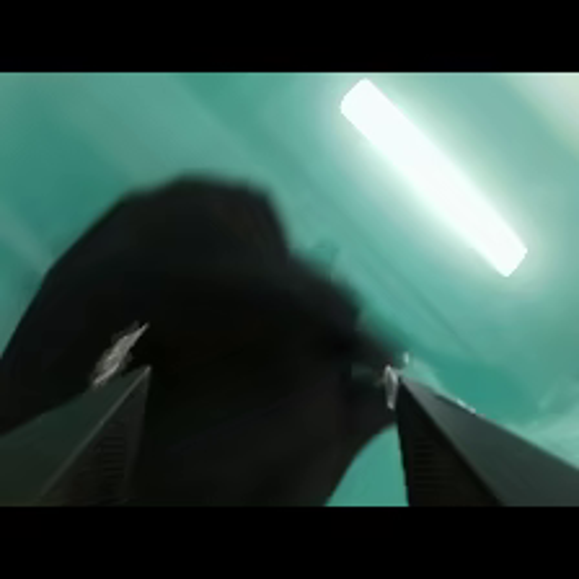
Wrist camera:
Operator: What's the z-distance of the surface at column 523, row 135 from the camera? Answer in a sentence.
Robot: The range from the camera to the surface at column 523, row 135 is 52.1 cm.
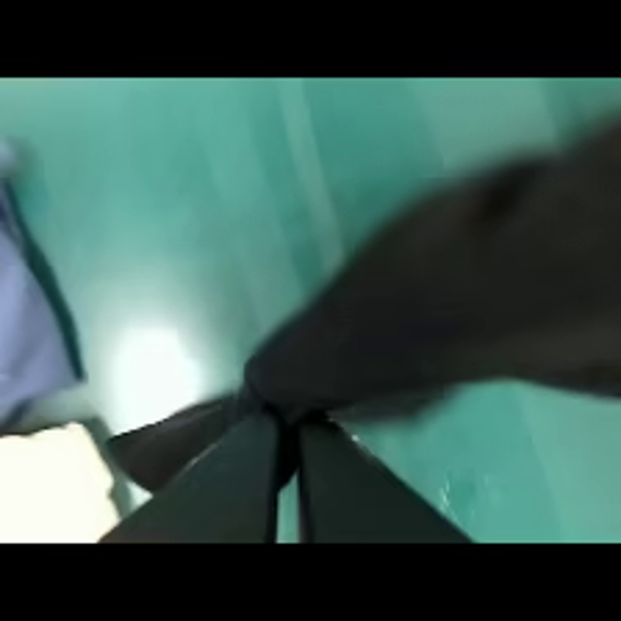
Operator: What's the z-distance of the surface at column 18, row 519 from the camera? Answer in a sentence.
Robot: The range from the camera to the surface at column 18, row 519 is 35.8 cm.
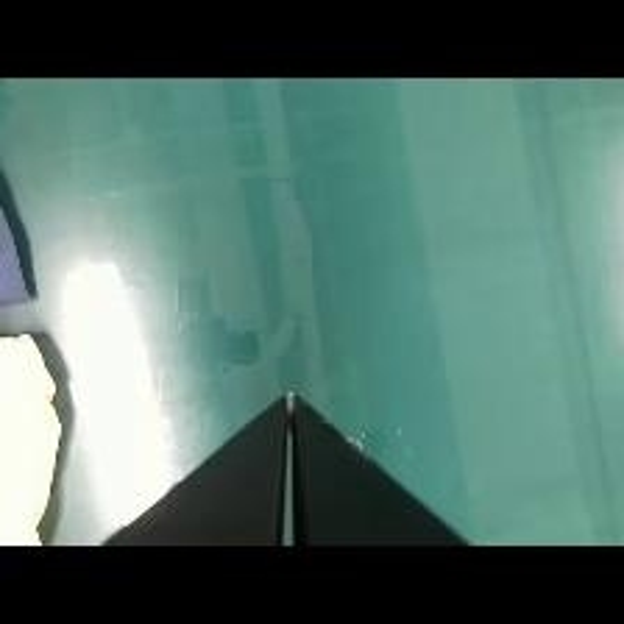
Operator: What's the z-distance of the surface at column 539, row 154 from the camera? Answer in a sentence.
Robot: The range from the camera to the surface at column 539, row 154 is 46.2 cm.
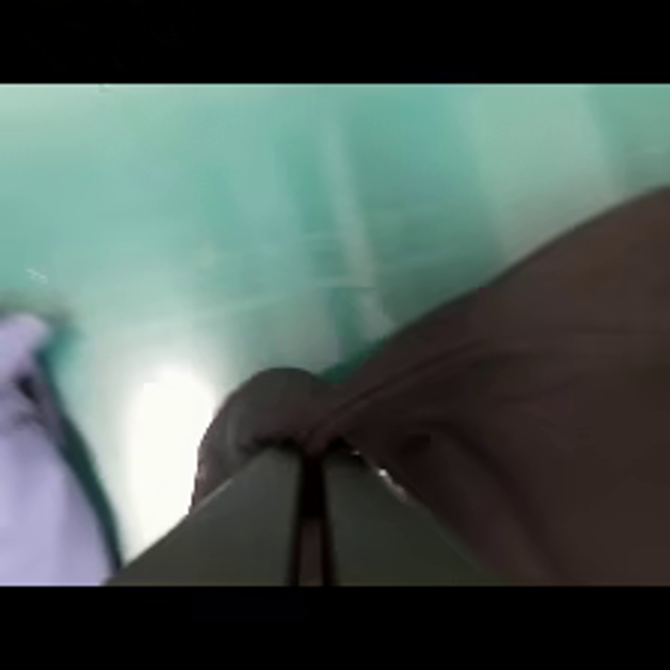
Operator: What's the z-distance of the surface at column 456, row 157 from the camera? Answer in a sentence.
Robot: The range from the camera to the surface at column 456, row 157 is 38.8 cm.
